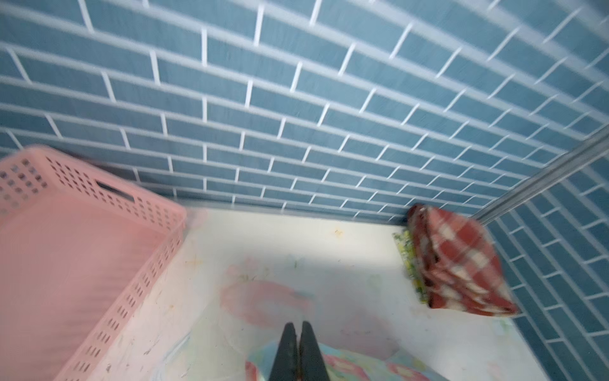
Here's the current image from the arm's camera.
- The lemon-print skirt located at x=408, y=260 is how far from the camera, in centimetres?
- 51.1 centimetres from the camera.
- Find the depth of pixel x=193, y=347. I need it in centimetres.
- That's 29.2 centimetres.
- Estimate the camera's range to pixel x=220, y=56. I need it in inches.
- I'd estimate 10.4 inches.
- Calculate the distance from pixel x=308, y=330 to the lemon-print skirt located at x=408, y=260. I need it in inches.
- Roughly 19.9 inches in a straight line.
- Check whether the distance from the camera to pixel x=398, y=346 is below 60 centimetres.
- yes
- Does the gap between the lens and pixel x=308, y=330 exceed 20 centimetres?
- no
